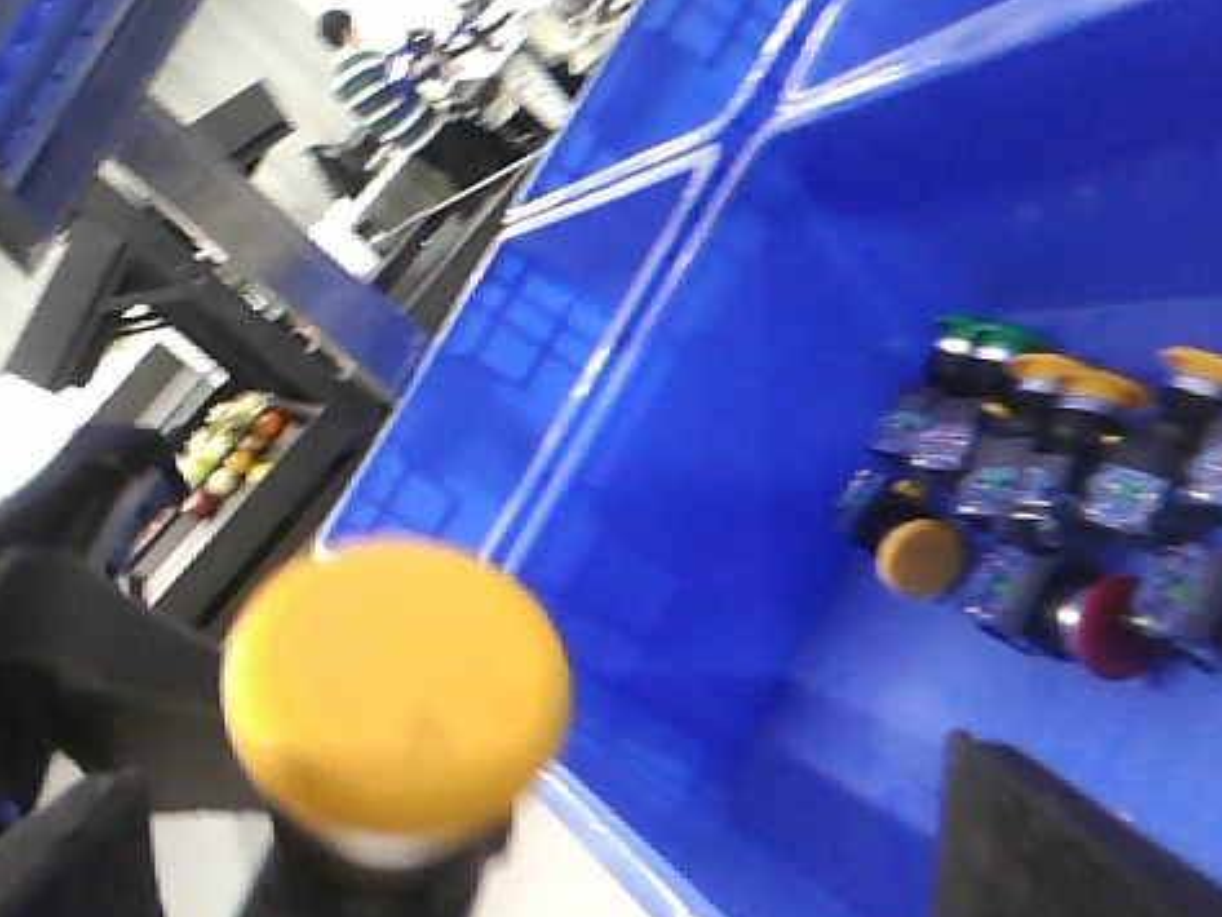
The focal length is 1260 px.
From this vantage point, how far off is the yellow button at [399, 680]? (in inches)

The depth is 6.0 in.

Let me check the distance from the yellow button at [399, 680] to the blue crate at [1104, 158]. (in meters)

About 0.424 m apart.

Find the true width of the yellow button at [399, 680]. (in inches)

I'd put it at 1.7 in.

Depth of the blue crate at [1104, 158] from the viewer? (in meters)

The camera is 0.476 m from the blue crate at [1104, 158].

